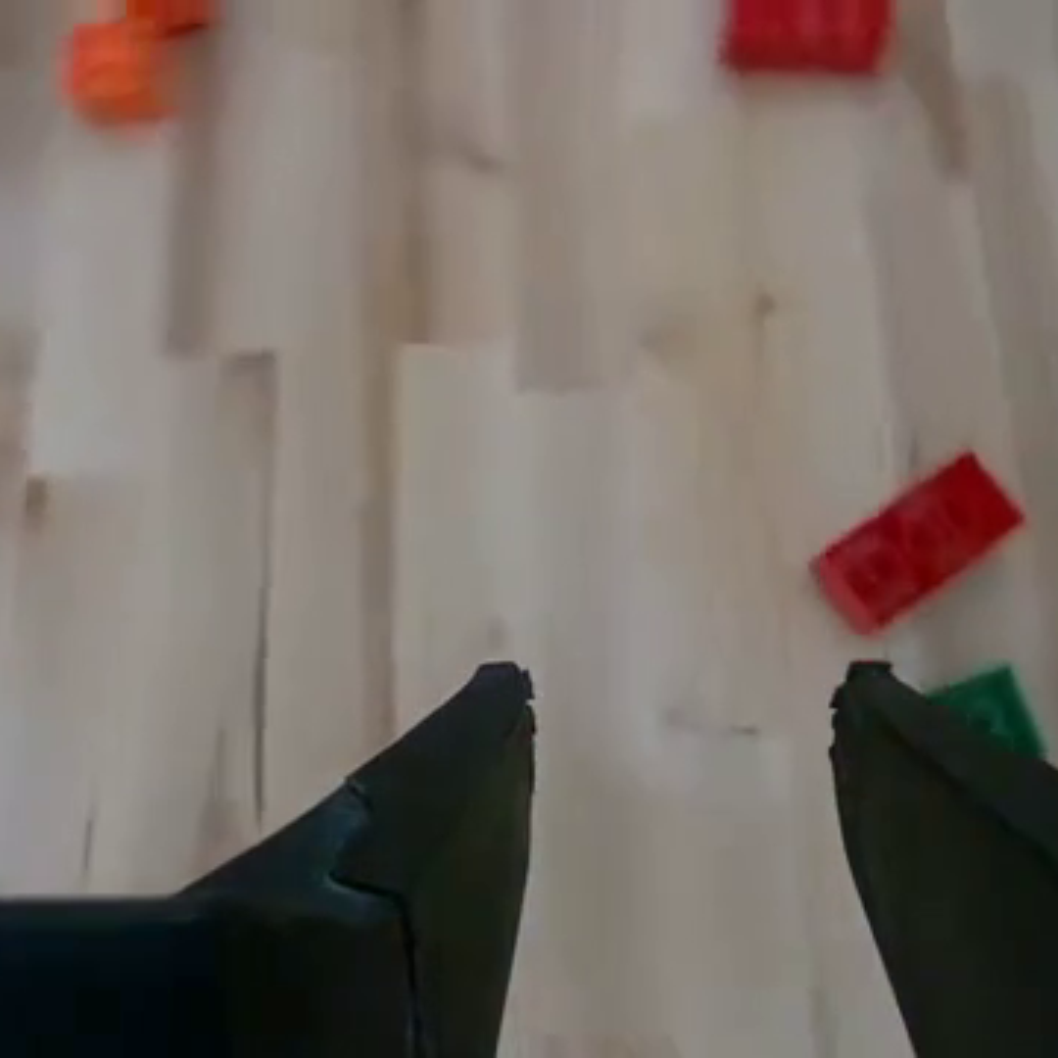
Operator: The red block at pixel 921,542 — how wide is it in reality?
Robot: About 3.0 cm, judging by the image.
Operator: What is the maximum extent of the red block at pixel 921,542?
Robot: I'd say 6.8 cm.
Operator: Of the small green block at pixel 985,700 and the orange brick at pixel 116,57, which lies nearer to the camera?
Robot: The small green block, I think.
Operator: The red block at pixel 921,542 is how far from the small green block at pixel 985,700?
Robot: About 5.4 cm, straight-line.
